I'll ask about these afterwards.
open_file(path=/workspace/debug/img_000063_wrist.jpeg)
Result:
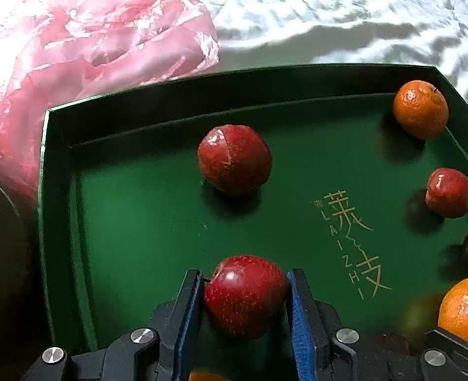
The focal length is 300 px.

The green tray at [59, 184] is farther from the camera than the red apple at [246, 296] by 1.5 inches.
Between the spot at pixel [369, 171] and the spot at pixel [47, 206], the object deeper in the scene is the spot at pixel [369, 171].
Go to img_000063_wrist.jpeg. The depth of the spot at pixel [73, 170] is 6.2 inches.
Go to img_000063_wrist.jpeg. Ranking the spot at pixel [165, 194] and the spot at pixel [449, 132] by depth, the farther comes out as the spot at pixel [449, 132].
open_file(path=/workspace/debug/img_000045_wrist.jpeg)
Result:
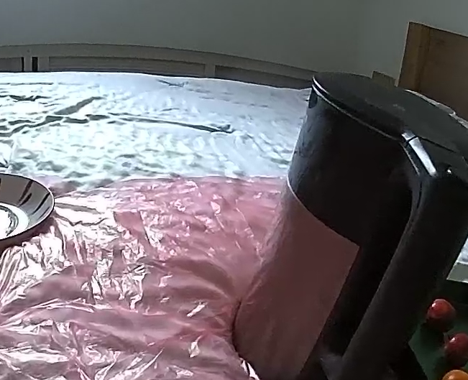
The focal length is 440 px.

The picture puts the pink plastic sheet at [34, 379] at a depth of 10.0 inches.
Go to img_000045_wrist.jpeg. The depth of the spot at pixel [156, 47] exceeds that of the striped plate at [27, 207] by 57.4 inches.
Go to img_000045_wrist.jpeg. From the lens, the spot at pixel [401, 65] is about 77.9 inches away.
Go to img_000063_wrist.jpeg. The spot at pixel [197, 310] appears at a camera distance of 3.9 inches.
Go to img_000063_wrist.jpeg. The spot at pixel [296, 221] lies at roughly 6.1 inches from the camera.
